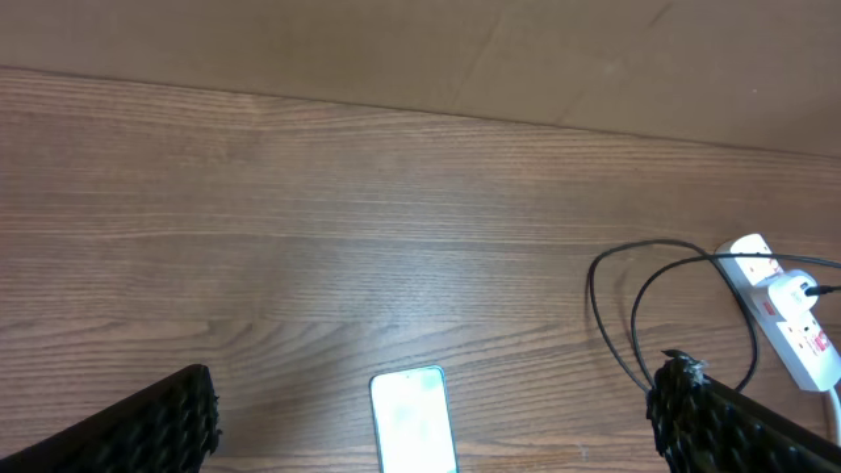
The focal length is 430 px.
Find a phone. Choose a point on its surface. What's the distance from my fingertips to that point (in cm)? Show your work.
Where the fingertips would meet: at (417, 388), depth ≈ 9.5 cm
Phone: at (415, 446), depth ≈ 42.2 cm
Ahead = object depth - fingertip depth = 42.2 - 9.5 = 32.7 cm
Right of the fingertips ≈ -0.5 cm
Down from the fingertips ≈ 17.3 cm
Straight-line distance = √(ahead² + right² + down²) = √(32.7² + (-0.5)² + 17.3²) = 37.0 cm
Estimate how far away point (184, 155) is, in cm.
45.1
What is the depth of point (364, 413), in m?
0.42
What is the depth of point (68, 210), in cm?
41.3
